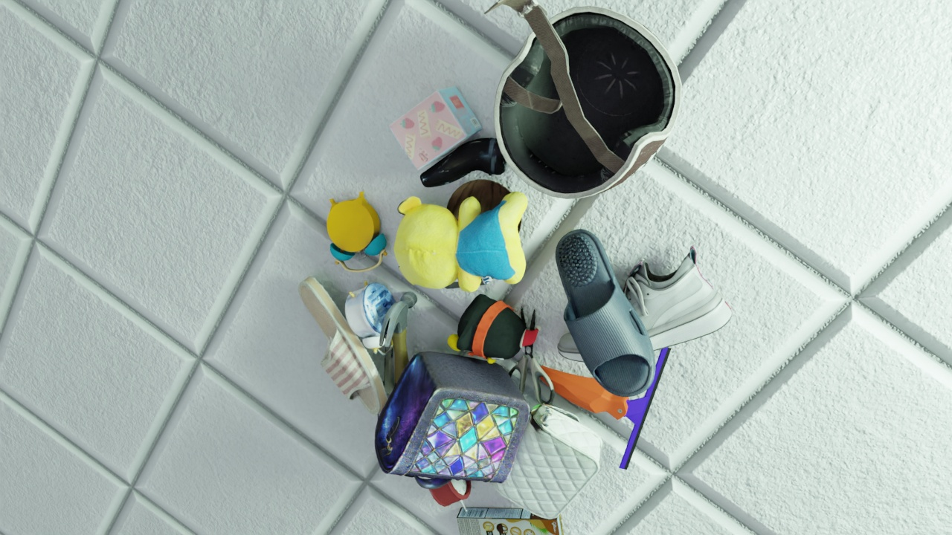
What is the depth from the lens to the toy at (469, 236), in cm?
102.3
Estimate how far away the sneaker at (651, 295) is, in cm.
102.3
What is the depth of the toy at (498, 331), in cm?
107.8
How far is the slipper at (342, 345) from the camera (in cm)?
116.0
